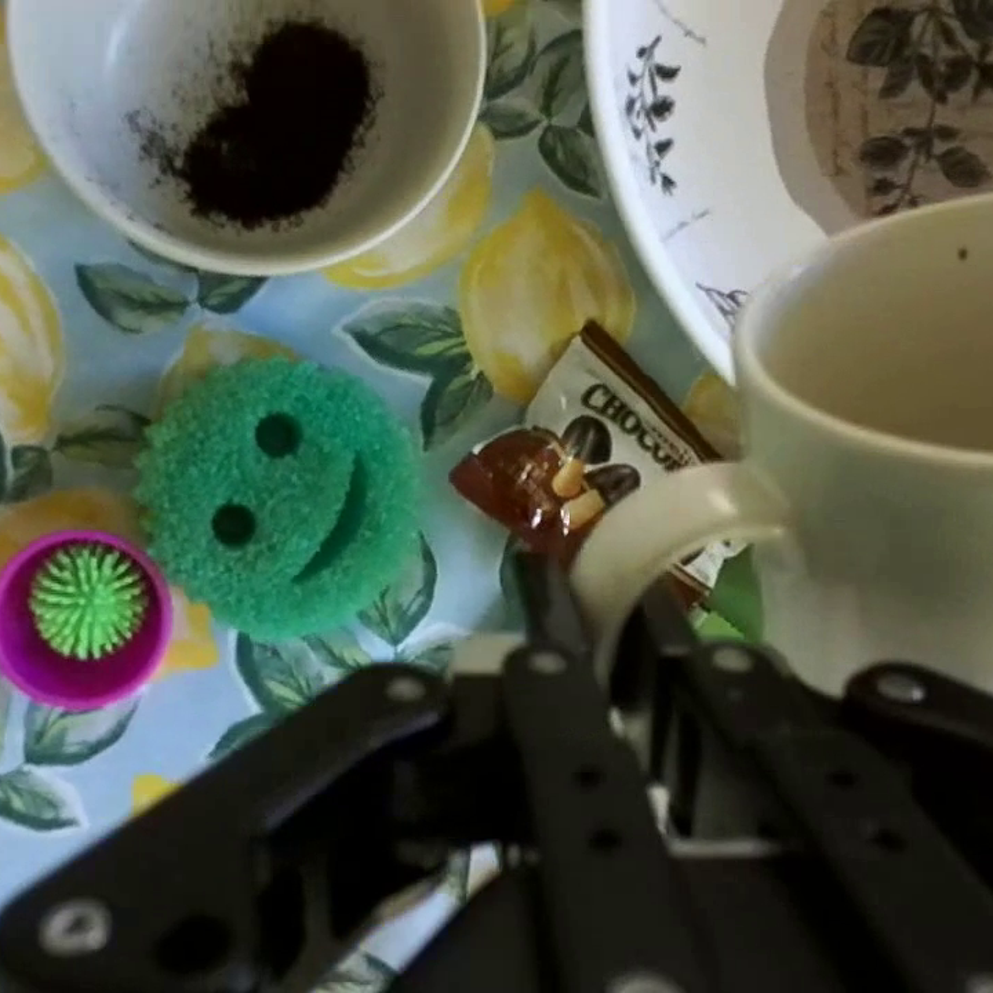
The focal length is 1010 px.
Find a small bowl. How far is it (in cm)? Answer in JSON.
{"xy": [115, 83], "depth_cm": 35.1}
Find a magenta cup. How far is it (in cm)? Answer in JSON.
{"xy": [4, 642], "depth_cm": 33.4}
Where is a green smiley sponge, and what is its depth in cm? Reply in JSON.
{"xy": [280, 497], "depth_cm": 34.4}
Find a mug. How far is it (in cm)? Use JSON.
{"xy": [984, 593], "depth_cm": 12.9}
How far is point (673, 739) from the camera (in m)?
0.13
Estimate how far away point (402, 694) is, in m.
0.12
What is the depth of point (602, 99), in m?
0.30
